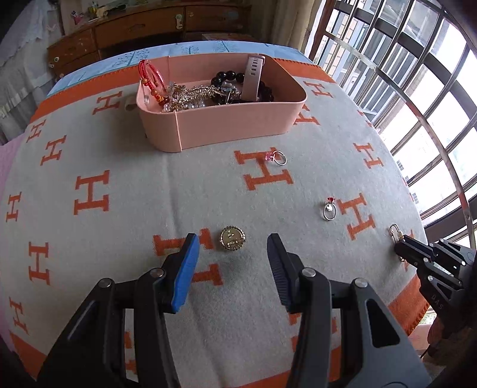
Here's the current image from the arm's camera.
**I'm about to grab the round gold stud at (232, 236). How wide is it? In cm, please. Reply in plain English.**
A grasp on the round gold stud at (232, 236) requires a jaw opening of about 1.9 cm.

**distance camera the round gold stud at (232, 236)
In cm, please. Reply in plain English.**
The estimated depth of the round gold stud at (232, 236) from the camera is 13.7 cm.

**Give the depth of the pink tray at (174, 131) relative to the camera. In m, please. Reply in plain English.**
In this image, the depth of the pink tray at (174, 131) is roughly 0.145 m.

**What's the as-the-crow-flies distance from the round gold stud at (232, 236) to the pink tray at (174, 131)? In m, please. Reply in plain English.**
The round gold stud at (232, 236) and the pink tray at (174, 131) are 0.098 m apart.

